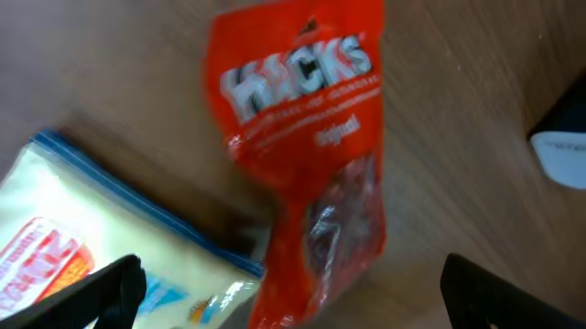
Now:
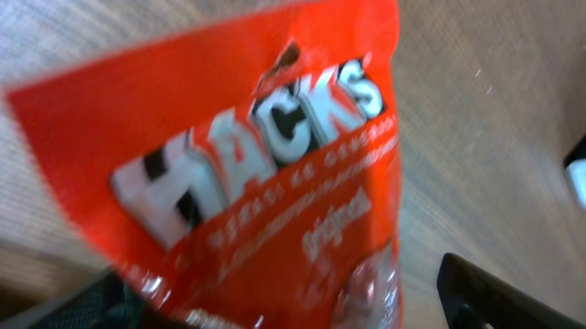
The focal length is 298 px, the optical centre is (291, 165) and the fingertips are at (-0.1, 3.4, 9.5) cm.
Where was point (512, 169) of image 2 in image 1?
[481, 136]
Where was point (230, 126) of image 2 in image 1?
[275, 63]
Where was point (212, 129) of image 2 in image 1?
[265, 63]
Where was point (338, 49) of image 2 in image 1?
[342, 27]
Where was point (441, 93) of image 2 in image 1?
[419, 67]
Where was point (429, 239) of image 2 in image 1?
[412, 188]
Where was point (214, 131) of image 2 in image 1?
[266, 64]
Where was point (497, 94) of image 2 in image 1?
[464, 72]
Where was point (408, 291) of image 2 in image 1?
[392, 234]
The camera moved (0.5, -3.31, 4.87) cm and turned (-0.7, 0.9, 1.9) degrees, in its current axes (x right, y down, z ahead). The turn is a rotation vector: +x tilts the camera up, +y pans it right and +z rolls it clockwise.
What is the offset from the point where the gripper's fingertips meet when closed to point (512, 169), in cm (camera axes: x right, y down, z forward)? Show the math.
Same point in image 1: (481, 136)
Lens distortion: small
Corrected for the turn = (481, 136) rotated by (0.7, -0.9, -1.9) degrees = (474, 126)
Parallax in y = 126 - 169 = -43 px
Pixels from centre = 126 - 165 = -39 px
Depth = (focal length * move down - pixels from centre * move ahead) / parallax = (298 * (-3.31) - (-39) * 4.87) / (-43) = (-986.38 - (-189.93)) / (-43) = -796.45 / (-43) = 18.5 cm
Right of the camera ~ 13.9 cm
Down from the camera ~ 0.2 cm
Offset = (right, down, depth) - fingertips = (13.9, 0.2, 18.5) - (-0.1, 3.4, 9.5) = (14.0, -3.2, 9.0) cm
Between the fingers? no
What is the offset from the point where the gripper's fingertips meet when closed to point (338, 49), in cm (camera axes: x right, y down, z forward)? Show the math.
Same point in image 1: (342, 27)
Lens distortion: small
Corrected for the turn = (342, 27) rotated by (0.7, -0.9, -1.9) degrees = (333, 21)
Parallax in y = 21 - 49 = -28 px
Pixels from centre = 21 - 165 = -144 px
Depth = (focal length * move down - pixels from centre * move ahead) / parallax = (298 * (-3.31) - (-144) * 4.87) / (-28) = (-986.38 - (-701.28)) / (-28) = -285.1 / (-28) = 10.2 cm
Right of the camera = (x - centre x) * depth / focal length = (338 - 291) * 10.2 / 298 = 1.6 cm
Down from the camera = (y - centre y) * depth / focal length = (49 - 165) * 10.2 / 298 = -4.0 cm
Offset = (right, down, depth) - fingertips = (1.6, -4.0, 10.2) - (-0.1, 3.4, 9.5) = (1.7, -7.4, 0.7) cm
Between the fingers? no
